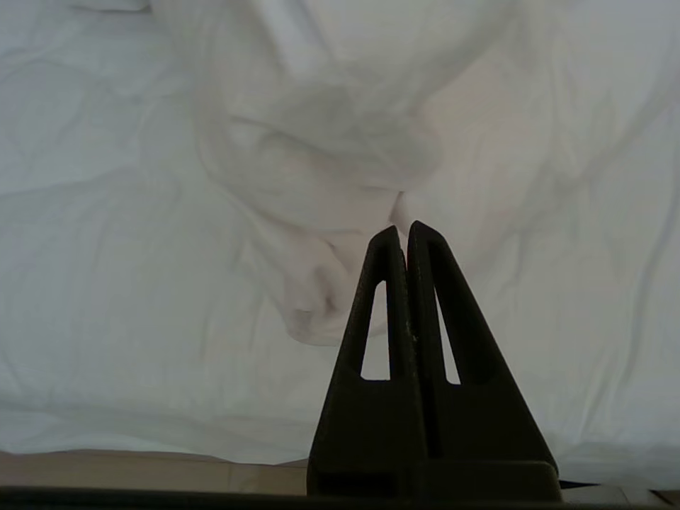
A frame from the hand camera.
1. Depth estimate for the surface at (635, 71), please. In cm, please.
33.6 centimetres
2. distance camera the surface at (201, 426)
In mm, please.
381 millimetres
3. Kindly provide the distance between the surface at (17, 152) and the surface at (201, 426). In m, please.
0.307 metres
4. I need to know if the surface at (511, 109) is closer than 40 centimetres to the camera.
yes
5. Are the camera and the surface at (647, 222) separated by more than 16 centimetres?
yes
